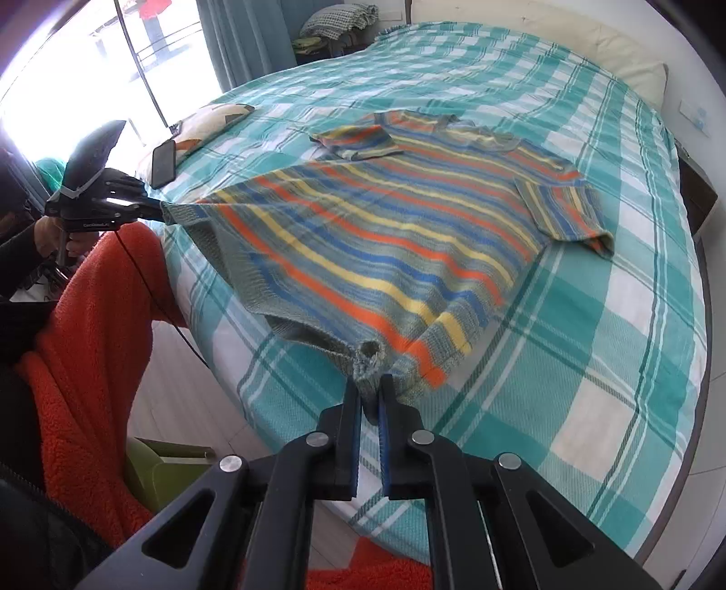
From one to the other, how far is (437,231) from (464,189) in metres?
0.098

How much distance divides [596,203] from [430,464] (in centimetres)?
43.9

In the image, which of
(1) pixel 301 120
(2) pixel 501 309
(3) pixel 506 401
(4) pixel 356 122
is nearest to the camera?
(3) pixel 506 401

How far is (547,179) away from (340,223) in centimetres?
31.6

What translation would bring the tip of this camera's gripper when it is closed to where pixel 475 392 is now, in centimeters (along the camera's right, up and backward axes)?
(9.1, -3.3, -8.9)

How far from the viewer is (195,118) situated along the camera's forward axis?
0.657 meters

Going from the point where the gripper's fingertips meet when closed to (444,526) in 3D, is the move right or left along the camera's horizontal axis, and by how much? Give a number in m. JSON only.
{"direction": "right", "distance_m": 0.017}

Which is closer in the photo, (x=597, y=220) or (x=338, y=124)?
(x=597, y=220)

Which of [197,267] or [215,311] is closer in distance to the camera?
[215,311]

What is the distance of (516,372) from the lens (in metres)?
0.218

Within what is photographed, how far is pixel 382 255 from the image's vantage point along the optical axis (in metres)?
0.289

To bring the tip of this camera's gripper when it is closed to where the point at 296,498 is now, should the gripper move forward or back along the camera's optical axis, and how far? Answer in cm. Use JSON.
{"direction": "back", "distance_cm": 7.1}

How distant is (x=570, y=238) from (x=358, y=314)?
0.273 meters

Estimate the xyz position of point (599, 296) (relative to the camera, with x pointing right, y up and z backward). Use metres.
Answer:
(0.255, 0.015, -0.229)

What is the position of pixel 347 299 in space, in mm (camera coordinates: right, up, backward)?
(-18, 10, -262)

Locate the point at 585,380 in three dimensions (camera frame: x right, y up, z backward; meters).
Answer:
(0.205, -0.065, -0.197)

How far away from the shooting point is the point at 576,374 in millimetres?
202

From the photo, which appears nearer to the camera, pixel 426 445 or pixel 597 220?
pixel 426 445

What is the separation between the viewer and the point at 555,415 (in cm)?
19.2

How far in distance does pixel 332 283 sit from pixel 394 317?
7.2cm

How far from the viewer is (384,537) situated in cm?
18.8

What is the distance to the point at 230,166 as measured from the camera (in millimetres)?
496

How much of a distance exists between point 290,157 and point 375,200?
0.804 feet

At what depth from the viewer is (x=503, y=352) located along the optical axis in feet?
0.750

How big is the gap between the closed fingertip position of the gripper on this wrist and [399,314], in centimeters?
12.5

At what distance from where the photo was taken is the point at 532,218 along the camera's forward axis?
296 millimetres

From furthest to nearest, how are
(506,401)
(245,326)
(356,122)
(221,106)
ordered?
(221,106) → (356,122) → (245,326) → (506,401)
